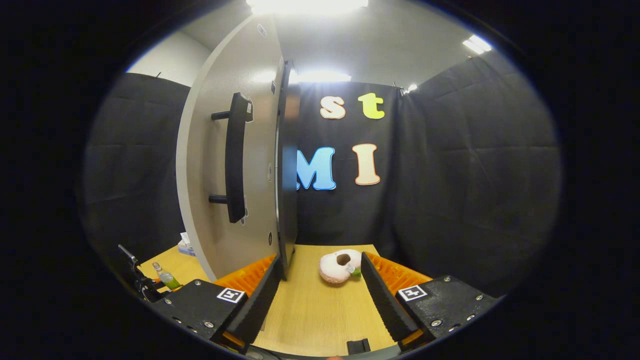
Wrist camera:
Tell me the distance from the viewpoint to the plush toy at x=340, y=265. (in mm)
518
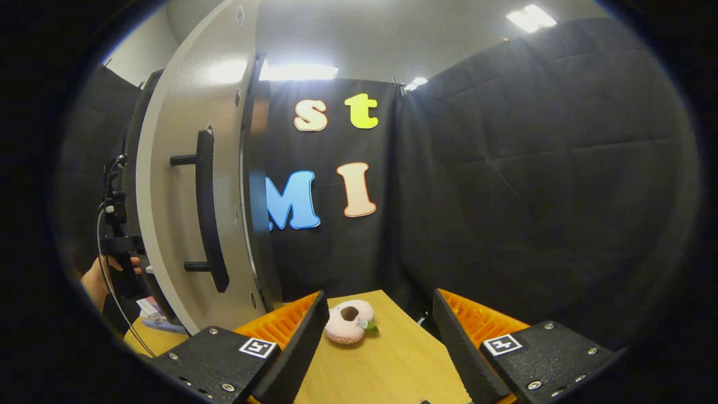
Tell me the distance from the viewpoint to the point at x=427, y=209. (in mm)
922
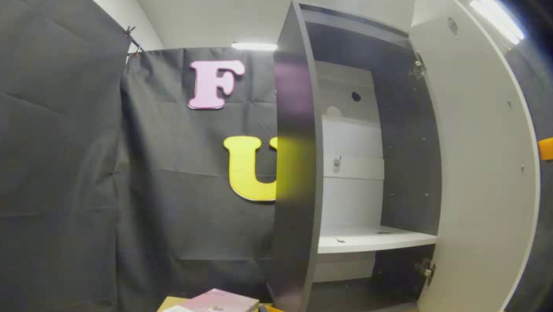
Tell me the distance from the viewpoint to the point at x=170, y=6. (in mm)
2248
